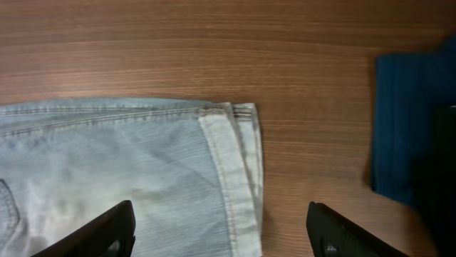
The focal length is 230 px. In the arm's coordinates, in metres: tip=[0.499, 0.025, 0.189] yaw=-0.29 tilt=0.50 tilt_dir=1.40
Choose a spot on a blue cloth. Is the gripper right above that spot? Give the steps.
Blue cloth: pixel (415, 75)
Spot straight below the gripper: (236, 165)
Gap right in the picture ≈ 0.209 m
Gap up in the picture ≈ 0.107 m
Picture right, in the arm's axes = (cos(yaw), sin(yaw)) = (cos(-0.29), sin(-0.29)) = (0.958, -0.286)
Picture up, in the arm's axes = (-sin(yaw), cos(yaw)) = (0.286, 0.958)
Move = gap right × picture right + gap up × picture up = 0.209 × (0.958, -0.286) + 0.107 × (0.286, 0.958) = (0.231, 0.043) m
New position = tip + move = (0.499, 0.025) + (0.231, 0.043) = (0.730, 0.068) m
Distance to move = √(0.231² + 0.043²) = 0.235 m
Lined up (within 0.02 m)? 0.235 ≥ 0.02, so no
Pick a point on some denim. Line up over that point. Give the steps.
Denim: pixel (160, 153)
Spot straight below the gripper: (236, 165)
Gap right in the picture ≈ -0.099 m
Gap up in the picture ≈ 0.015 m
Picture right, in the arm's axes = (cos(yaw), sin(yaw)) = (cos(-0.29), sin(-0.29)) = (0.958, -0.286)
Picture up, in the arm's axes = (-sin(yaw), cos(yaw)) = (0.286, 0.958)
Move = gap right × picture right + gap up × picture up = -0.099 × (0.958, -0.286) + 0.015 × (0.286, 0.958) = (-0.091, 0.043) m
New position = tip + move = (0.499, 0.025) + (-0.091, 0.043) = (0.408, 0.068) m
Distance to move = √((-0.091)² + 0.043²) = 0.101 m
Already lined up (within 0.02 m)? 0.101 ≥ 0.02, so no
